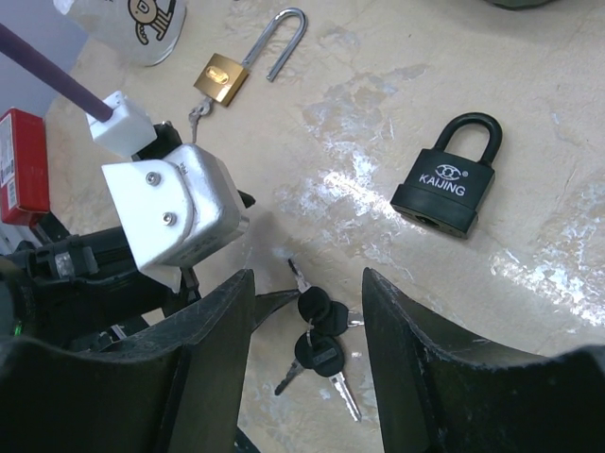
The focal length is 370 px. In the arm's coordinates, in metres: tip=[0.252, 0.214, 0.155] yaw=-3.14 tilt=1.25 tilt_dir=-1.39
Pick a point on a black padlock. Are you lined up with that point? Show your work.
Black padlock: at (441, 193)
Where the gripper would land if it went straight down: (400, 313)
Error right in the picture ≈ 0.042 m
Error up in the picture ≈ 0.074 m
Picture right, in the arm's axes = (cos(yaw), sin(yaw)) = (cos(-3.14), sin(-3.14)) = (-1.000, -0.002)
Picture up, in the arm's axes = (-sin(yaw), cos(yaw)) = (0.002, -1.000)
Move = error right × picture right + error up × picture up = 0.042 × (-1.000, -0.002) + 0.074 × (0.002, -1.000) = (-0.042, -0.074) m
New position = tip + move = (0.252, 0.214) + (-0.042, -0.074) = (0.210, 0.140) m
Length of the move = √((-0.042)² + (-0.074)²) = 0.085 m
Lined up (within 0.02 m)? 0.085 ≥ 0.02, so no
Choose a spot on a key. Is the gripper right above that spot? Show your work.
Key: at (338, 318)
Where the gripper would land if it went straight down: (400, 313)
Error right in the picture ≈ -0.046 m
Error up in the picture ≈ -0.001 m
Picture right, in the arm's axes = (cos(yaw), sin(yaw)) = (cos(-3.14), sin(-3.14)) = (-1.000, -0.002)
Picture up, in the arm's axes = (-sin(yaw), cos(yaw)) = (0.002, -1.000)
Move = error right × picture right + error up × picture up = -0.046 × (-1.000, -0.002) + (-0.001) × (0.002, -1.000) = (0.046, 0.001) m
New position = tip + move = (0.252, 0.214) + (0.046, 0.001) = (0.298, 0.215) m
Length of the move = √(0.046² + 0.001²) = 0.046 m
Lined up (within 0.02 m)? 0.046 ≥ 0.02, so no
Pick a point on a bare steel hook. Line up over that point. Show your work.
Bare steel hook: at (267, 35)
Where the gripper would land if it went straight down: (400, 313)
Error right in the picture ≈ -0.114 m
Error up in the picture ≈ 0.299 m
Picture right, in the arm's axes = (cos(yaw), sin(yaw)) = (cos(-3.14), sin(-3.14)) = (-1.000, -0.002)
Picture up, in the arm's axes = (-sin(yaw), cos(yaw)) = (0.002, -1.000)
Move = error right × picture right + error up × picture up = -0.114 × (-1.000, -0.002) + 0.299 × (0.002, -1.000) = (0.115, -0.299) m
New position = tip + move = (0.252, 0.214) + (0.115, -0.299) = (0.367, -0.085) m
Length of the move = √(0.115² + (-0.299)²) = 0.320 m
Lined up before moving (within 0.02 m)? 0.320 ≥ 0.02, so no
